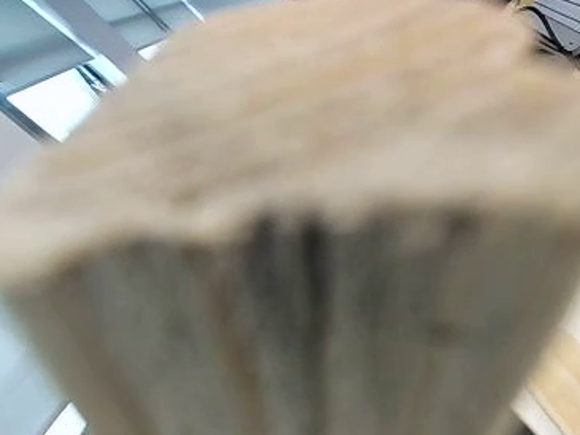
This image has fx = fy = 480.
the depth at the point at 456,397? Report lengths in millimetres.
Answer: approximately 46 millimetres
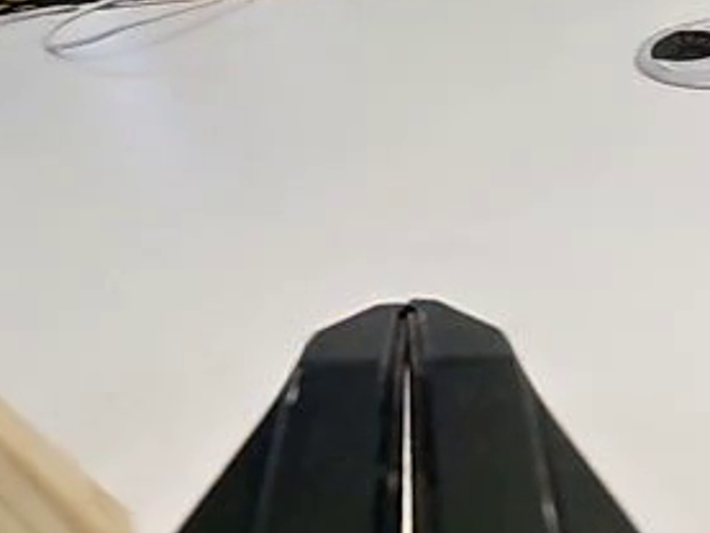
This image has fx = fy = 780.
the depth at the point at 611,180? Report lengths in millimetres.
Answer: approximately 223 millimetres
